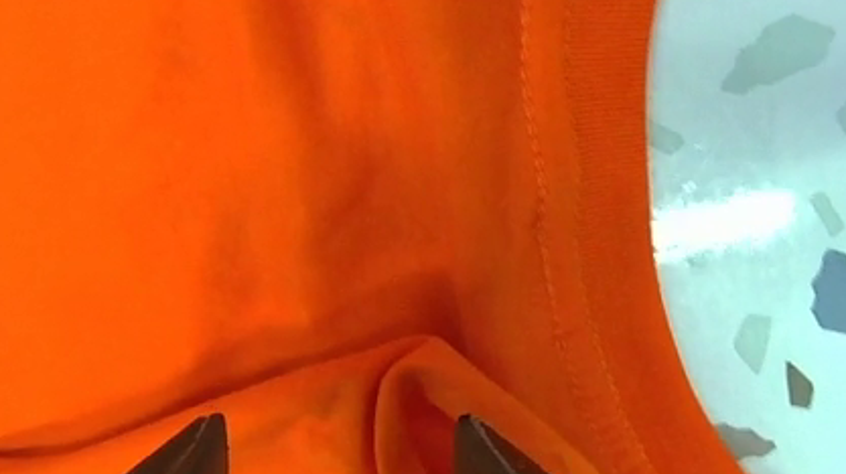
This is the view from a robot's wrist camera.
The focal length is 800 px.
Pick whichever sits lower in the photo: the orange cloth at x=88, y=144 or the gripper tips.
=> the gripper tips
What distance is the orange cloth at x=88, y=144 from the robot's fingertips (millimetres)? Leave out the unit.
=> 96
